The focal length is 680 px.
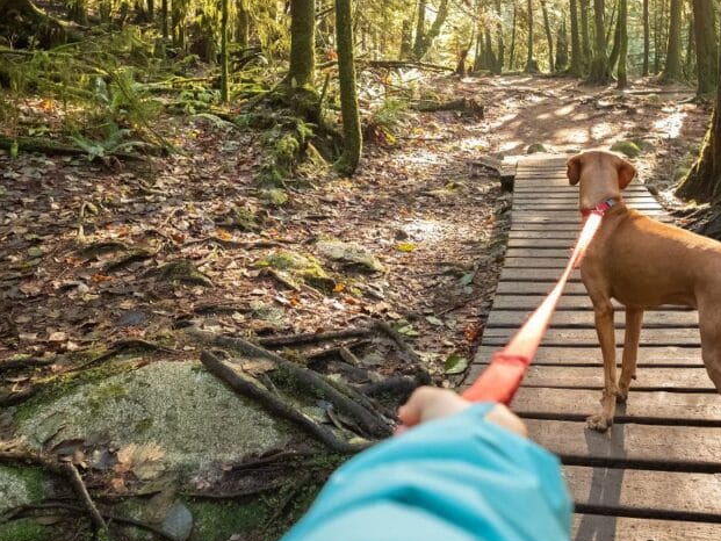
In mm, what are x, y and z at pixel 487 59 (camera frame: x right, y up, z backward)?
(7772, 13013, -41893)

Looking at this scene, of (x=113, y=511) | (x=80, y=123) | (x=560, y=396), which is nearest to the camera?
(x=113, y=511)

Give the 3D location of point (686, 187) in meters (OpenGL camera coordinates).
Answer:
(4.14, 1.06, -8.78)

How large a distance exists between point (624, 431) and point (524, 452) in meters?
3.37

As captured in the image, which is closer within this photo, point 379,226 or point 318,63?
point 379,226

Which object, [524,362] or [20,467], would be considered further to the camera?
[20,467]

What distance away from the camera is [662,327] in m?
5.23

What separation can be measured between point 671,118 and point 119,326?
15.8m

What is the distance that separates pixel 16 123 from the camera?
28.1ft

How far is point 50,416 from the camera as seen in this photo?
12.7ft

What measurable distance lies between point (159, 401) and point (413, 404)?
314 cm

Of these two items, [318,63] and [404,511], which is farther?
[318,63]

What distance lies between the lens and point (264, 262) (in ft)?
21.5

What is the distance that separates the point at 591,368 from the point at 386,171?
25.0 feet

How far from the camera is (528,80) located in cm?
2874

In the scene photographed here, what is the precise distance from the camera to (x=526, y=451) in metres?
0.81

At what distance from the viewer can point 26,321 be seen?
5156 mm

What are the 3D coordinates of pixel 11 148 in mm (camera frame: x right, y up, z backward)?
(-4278, 1500, -8093)

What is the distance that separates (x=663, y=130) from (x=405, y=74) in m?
7.10

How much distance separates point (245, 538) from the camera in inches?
131

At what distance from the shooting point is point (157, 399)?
155 inches

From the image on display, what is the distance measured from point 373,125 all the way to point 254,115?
2916mm

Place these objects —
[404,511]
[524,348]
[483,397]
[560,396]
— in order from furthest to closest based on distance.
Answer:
[560,396] > [524,348] > [483,397] > [404,511]
